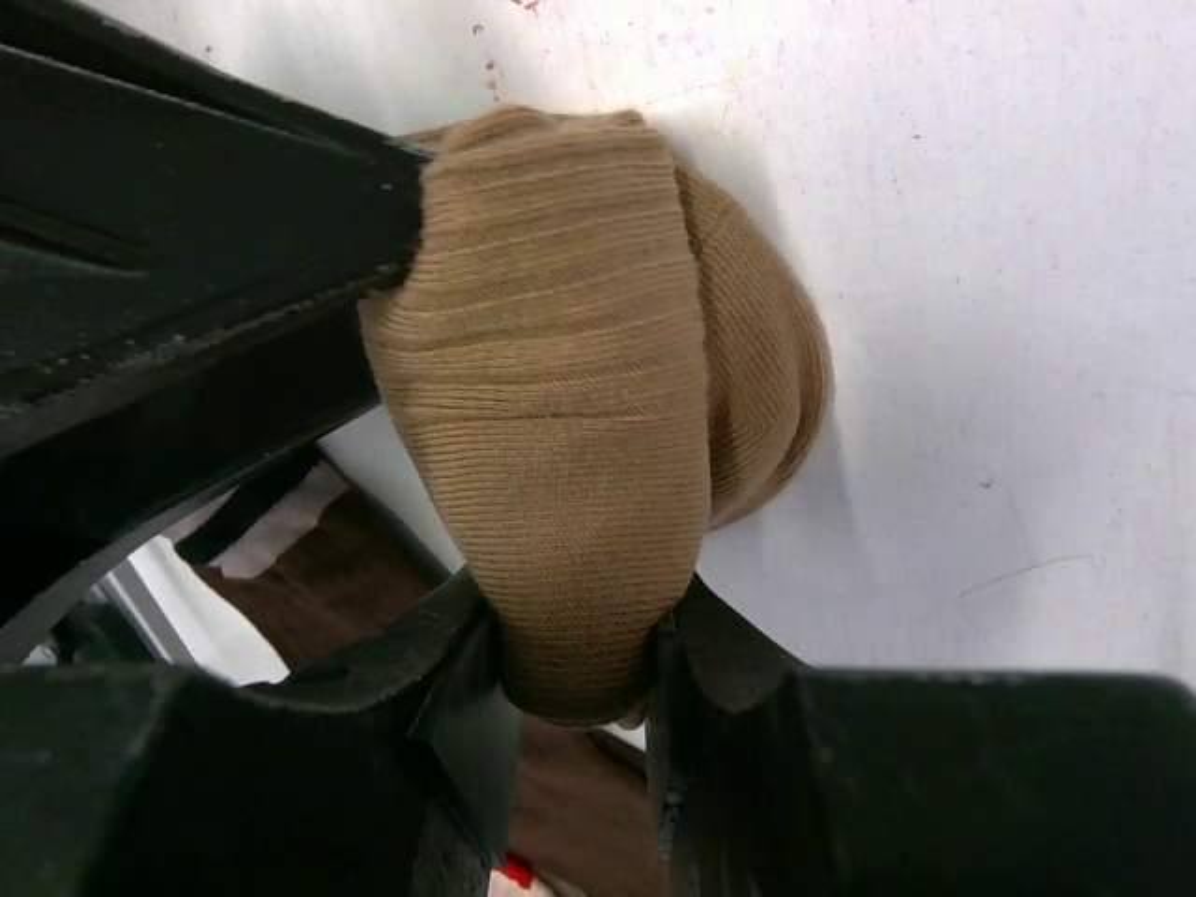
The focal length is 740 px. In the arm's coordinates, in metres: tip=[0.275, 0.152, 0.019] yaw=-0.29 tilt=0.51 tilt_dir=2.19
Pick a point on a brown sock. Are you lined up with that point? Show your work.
Brown sock: at (600, 363)
Going straight down, the gripper lands at: (606, 509)
Offset right in the image: about 0.017 m
Offset up in the image: about 0.055 m
Image right, in the arm's axes = (cos(yaw), sin(yaw)) = (cos(-0.29), sin(-0.29)) = (0.958, -0.286)
Image up, in the arm's axes = (-sin(yaw), cos(yaw)) = (0.286, 0.958)
Move = offset right * image right + offset up * image up = 0.017 * (0.958, -0.286) + 0.055 * (0.286, 0.958) = (0.032, 0.048) m
New position = tip + move = (0.275, 0.152) + (0.032, 0.048) = (0.307, 0.200) m
Distance to move = sqrt(0.032^2 + 0.048^2) = 0.058 m
Lined up (within 0.02 m)? 0.058 >= 0.02, so no
